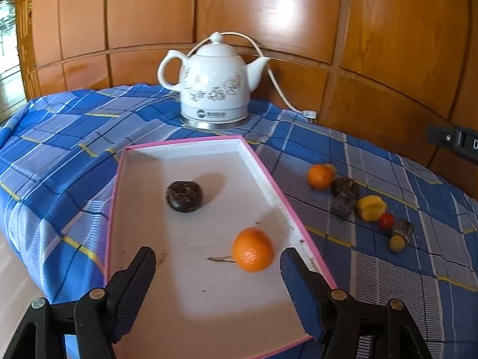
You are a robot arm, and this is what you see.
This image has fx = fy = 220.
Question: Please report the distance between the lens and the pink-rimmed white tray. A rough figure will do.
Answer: About 16 cm.

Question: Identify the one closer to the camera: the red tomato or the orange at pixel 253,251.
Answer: Going with the orange.

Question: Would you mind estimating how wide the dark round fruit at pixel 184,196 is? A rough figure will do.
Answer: 4 cm wide.

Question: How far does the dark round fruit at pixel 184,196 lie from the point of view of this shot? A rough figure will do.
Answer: That's 24 cm.

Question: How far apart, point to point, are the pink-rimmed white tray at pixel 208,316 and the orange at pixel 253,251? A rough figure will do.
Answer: Somewhere around 7 cm.

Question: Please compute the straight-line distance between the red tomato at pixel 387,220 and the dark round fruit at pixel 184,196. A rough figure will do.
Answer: Estimated: 28 cm.

